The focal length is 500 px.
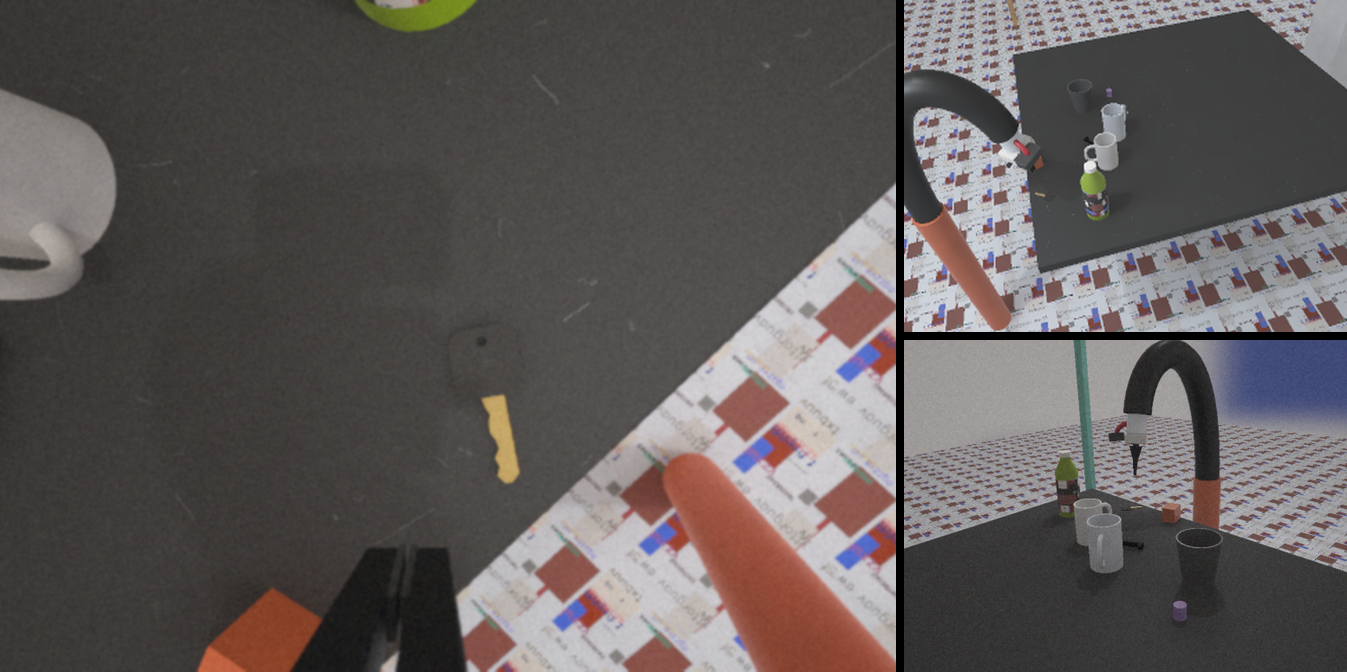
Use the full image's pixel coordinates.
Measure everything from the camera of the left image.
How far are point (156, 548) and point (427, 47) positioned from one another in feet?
0.794

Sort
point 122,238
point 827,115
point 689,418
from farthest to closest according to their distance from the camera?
1. point 689,418
2. point 122,238
3. point 827,115

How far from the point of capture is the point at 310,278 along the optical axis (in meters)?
0.205

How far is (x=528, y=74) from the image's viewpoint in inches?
7.07

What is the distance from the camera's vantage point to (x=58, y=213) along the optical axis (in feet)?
0.680

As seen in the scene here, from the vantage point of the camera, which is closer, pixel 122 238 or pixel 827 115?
pixel 827 115

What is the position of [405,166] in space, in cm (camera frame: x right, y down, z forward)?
(-1.6, -6.5, 19.3)

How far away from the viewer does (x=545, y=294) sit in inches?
7.17

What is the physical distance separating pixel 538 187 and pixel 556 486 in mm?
110

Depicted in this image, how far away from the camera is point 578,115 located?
0.176 metres

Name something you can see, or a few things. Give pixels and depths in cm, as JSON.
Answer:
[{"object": "key", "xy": [490, 381], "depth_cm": 18.6}]

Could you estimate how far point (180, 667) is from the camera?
0.231 metres

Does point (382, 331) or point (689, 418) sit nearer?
point (382, 331)

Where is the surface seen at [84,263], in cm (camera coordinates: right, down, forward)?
(-16.3, -3.3, 23.3)

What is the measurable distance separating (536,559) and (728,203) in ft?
2.697

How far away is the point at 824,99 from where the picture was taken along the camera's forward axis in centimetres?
15.7

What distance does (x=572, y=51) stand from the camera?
17.6 cm

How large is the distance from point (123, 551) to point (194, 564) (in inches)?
1.46
